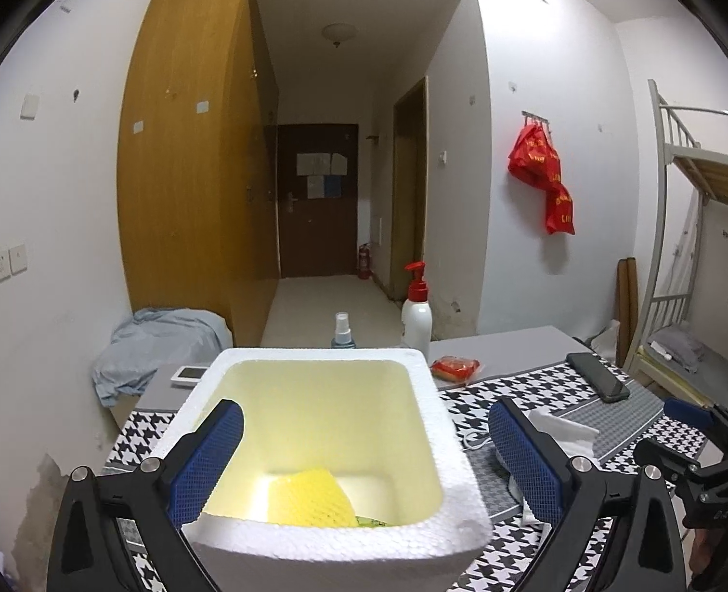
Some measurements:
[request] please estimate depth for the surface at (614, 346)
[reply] 159.5 cm
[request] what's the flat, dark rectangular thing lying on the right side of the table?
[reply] it looks like a smartphone.
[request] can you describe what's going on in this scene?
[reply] a robot's grippers are held over a table with a patterned cloth, around an open white container with something yellow inside. a few bottles, a phone and other small items are on the table too. behind it there's a room with tall wooden cabinets, a hallway leading to a dark door, and a metal bunk bed on the right.
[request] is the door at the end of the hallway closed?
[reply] yes, the door at the end of the hallway is shut.
